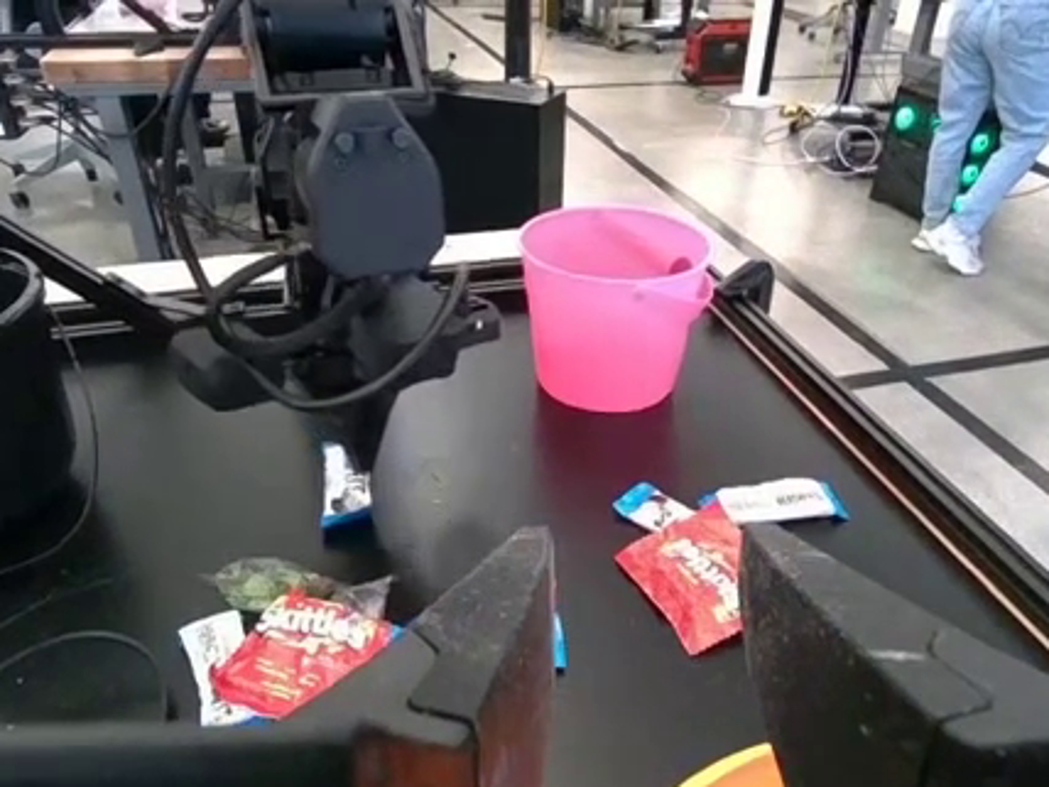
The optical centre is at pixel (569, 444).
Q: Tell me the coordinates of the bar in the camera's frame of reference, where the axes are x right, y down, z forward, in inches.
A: -5.6, 1.3, 20.2
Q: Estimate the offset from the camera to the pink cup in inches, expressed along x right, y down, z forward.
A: 1.3, -3.6, 21.3
